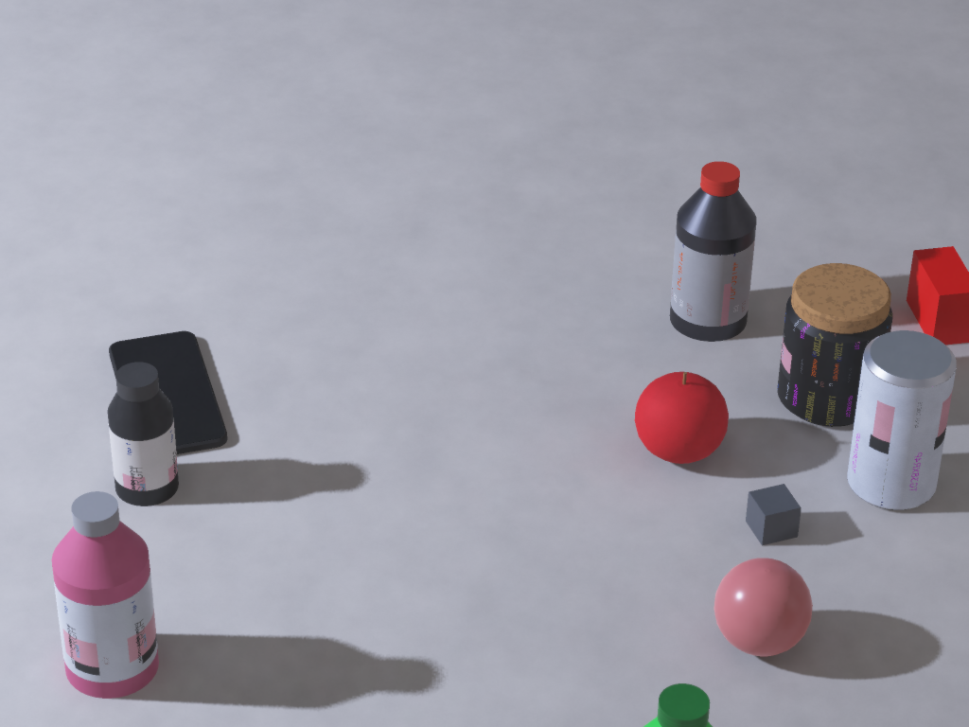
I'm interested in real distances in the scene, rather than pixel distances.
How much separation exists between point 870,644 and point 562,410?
1.075ft

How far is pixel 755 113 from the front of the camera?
2246mm

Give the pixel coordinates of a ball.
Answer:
[763,607]

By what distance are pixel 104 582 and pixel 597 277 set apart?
60.3 centimetres

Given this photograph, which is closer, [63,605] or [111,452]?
[63,605]

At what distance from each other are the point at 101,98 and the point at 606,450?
0.67 meters

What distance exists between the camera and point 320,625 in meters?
1.71

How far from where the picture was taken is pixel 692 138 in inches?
87.03

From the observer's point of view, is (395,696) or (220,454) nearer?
(395,696)

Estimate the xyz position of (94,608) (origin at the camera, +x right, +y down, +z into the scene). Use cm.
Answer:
(-25.3, 15.9, 159.7)

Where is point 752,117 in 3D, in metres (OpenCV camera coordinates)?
(0.244, -0.224, 2.240)

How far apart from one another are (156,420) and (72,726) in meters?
0.24

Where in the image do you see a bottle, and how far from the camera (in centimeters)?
(105, 601), 159.4 centimeters

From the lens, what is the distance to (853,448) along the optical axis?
1807 millimetres

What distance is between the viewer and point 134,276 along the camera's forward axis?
2031 millimetres

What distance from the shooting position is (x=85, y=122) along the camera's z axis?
2.22 meters

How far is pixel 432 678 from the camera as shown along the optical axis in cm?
166.6

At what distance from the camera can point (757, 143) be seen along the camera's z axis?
220.6 centimetres
